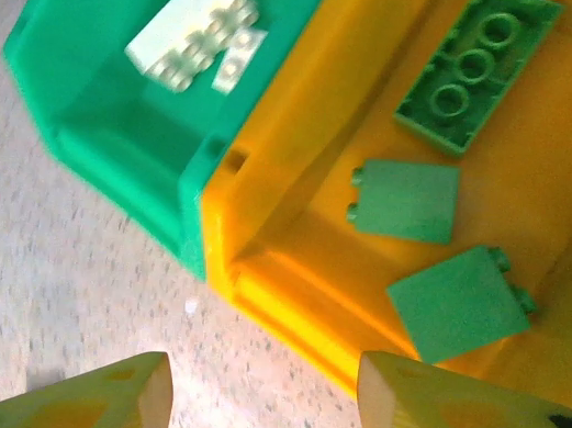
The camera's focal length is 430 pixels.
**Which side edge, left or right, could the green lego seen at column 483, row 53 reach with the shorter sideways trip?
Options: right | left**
right

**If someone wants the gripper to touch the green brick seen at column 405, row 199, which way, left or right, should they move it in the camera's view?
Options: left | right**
right

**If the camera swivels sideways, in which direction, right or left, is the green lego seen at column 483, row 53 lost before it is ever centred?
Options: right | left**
left

